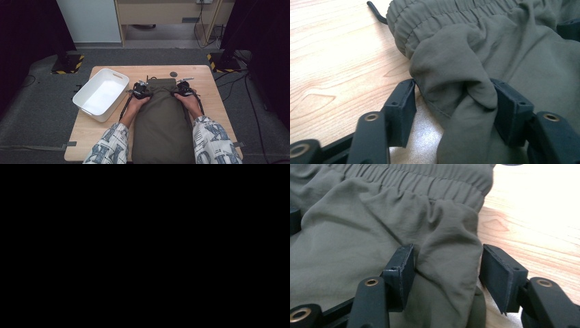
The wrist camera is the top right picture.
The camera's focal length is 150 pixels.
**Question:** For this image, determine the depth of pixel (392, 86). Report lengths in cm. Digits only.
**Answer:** 11.6

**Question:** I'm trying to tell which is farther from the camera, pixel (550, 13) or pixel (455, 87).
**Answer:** pixel (550, 13)

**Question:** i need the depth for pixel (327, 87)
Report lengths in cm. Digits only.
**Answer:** 11.2

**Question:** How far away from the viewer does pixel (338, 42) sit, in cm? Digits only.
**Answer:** 13.4

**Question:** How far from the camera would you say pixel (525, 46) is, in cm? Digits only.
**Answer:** 12.8

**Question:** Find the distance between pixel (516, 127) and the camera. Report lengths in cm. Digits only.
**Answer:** 7.1

